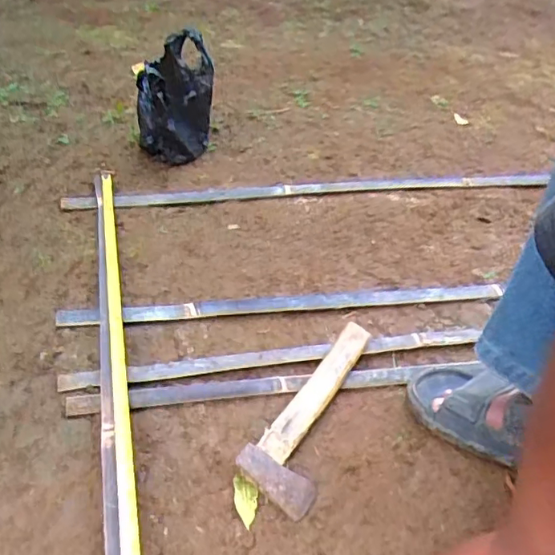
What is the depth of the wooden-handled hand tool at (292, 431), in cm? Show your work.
Edge pixels: (370, 333), (247, 479)
Actual size across the view: about 23.0 cm
Apparent size = sqrt((370 - 247)^2 + (479 - 333)^2) = 191 px
Focal length: about 540 px
Distance from the camera = focal length * actual size / apparent size = 540 * 23.0 / 191 = 65.0 cm
